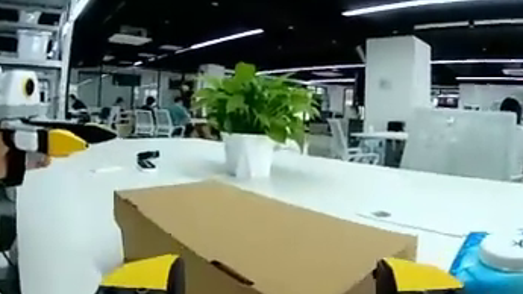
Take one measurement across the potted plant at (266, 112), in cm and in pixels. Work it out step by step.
True size ≈ 28.7 cm
Endpoints: (221, 135), (310, 91)
Size in pixels = √((310 − 221)² + (135 − 91)²) = 99 px
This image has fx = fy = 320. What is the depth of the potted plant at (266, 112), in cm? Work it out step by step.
Depth = focal length × true size ÷ size in pixels = 320 × 28.7 ÷ 99 = 92.8 cm
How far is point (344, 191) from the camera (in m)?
0.778
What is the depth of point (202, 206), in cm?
32.0
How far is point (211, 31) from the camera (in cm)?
537.8
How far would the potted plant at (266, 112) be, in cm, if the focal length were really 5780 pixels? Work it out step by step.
Depth = focal length × true size ÷ size in pixels = 5780 × 28.7 ÷ 99 = 1675.6 cm
